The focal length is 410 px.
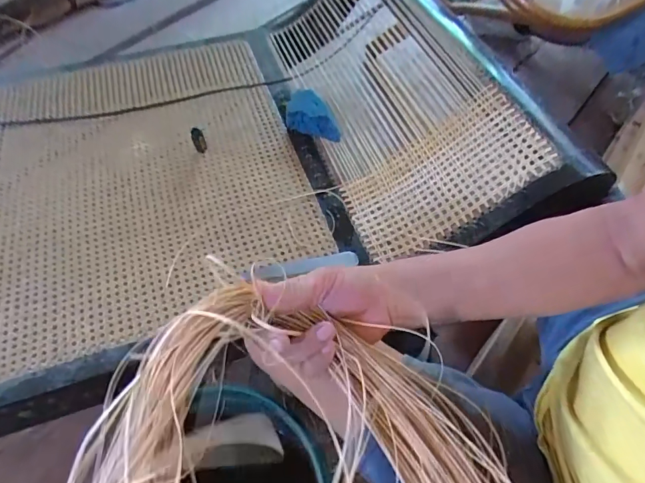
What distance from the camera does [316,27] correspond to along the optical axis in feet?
3.336

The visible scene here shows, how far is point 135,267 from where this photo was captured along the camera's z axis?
2.078ft

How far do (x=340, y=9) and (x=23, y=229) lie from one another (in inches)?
32.97

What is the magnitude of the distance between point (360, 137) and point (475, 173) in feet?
0.740

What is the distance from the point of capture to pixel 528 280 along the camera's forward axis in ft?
1.200

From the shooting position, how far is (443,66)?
110.4 centimetres

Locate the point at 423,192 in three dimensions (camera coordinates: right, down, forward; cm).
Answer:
(16.2, -7.9, 65.7)

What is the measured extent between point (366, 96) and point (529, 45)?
1.151 metres

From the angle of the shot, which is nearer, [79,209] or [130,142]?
[79,209]

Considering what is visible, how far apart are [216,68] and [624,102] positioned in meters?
1.281

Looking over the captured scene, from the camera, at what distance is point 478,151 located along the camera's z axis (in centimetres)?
62.5

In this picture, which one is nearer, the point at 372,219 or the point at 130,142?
the point at 372,219

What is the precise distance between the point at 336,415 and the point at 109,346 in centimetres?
32.7

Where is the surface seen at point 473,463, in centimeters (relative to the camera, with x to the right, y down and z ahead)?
(11.8, 17.4, 31.9)

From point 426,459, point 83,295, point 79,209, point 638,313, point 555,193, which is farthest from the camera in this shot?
point 79,209

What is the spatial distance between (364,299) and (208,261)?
0.354 metres

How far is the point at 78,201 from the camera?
2.318 ft

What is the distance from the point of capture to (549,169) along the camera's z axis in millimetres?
565

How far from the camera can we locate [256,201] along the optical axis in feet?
2.305

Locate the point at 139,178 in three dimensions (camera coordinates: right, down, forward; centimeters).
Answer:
(-32.8, -11.3, 73.5)

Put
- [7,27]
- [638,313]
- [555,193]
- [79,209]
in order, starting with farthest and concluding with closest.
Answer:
[7,27] → [79,209] → [555,193] → [638,313]

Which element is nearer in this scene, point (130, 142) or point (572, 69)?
point (130, 142)

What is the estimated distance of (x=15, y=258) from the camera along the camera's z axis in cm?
64.0
